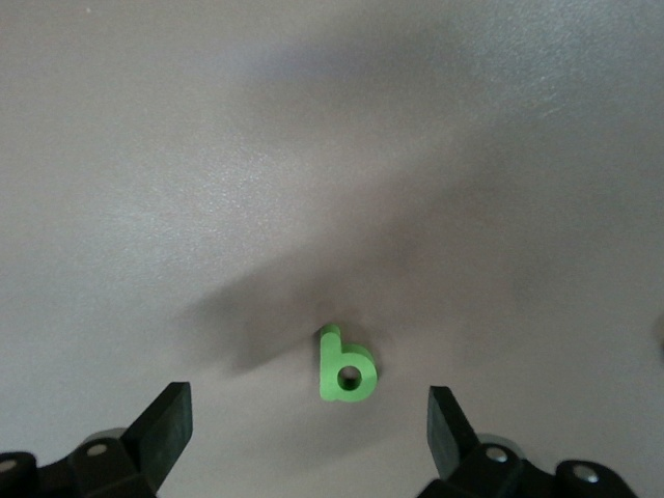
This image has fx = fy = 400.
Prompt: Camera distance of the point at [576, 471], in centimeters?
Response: 9.6 cm

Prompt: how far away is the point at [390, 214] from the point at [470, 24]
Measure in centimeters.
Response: 7.4 cm

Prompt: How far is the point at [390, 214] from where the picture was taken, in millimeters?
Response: 161 mm

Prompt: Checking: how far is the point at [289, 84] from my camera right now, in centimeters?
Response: 14.9 cm

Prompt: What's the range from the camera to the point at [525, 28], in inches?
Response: 5.7 in

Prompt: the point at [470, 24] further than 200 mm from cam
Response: no

